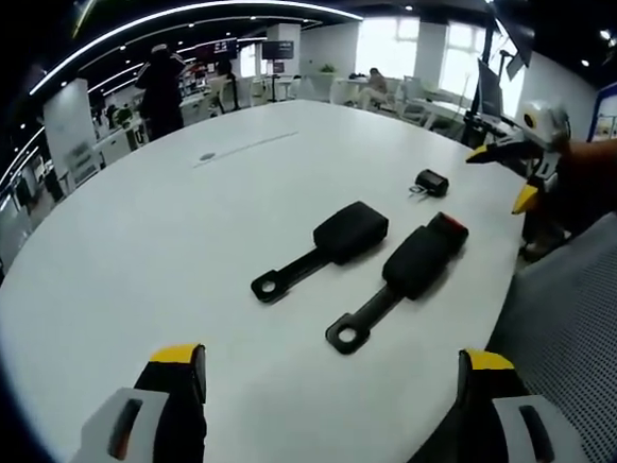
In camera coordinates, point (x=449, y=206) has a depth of 30cm.
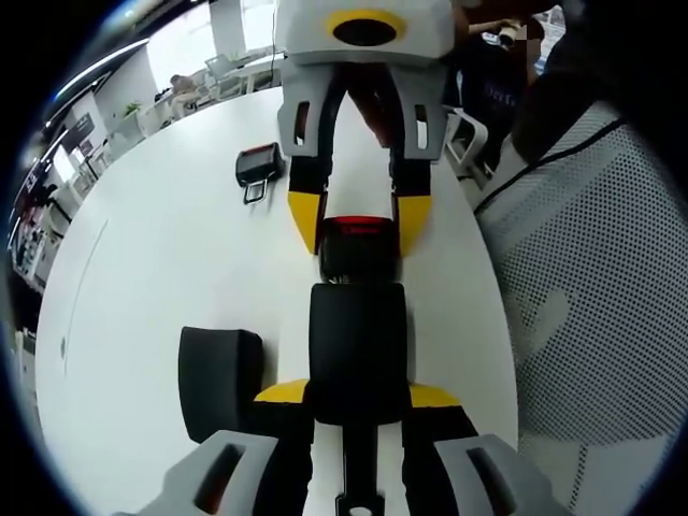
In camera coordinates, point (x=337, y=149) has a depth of 23cm.
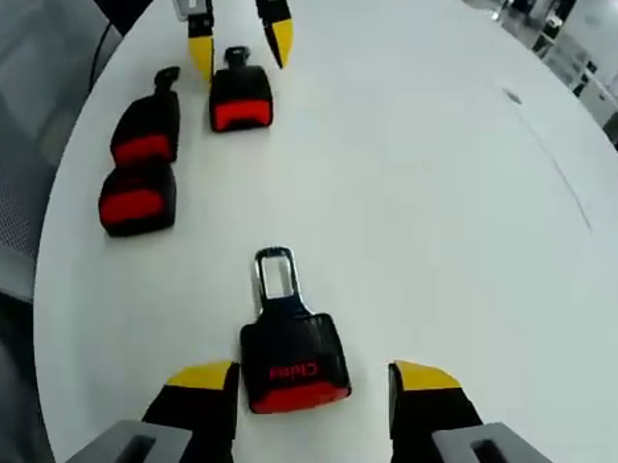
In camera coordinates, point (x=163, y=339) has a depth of 14cm.
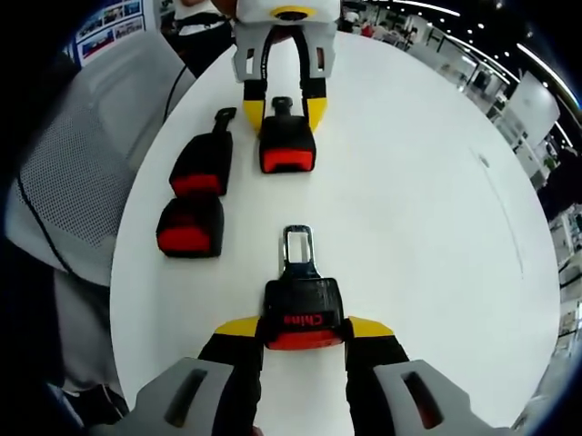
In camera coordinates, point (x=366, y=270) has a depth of 15cm.
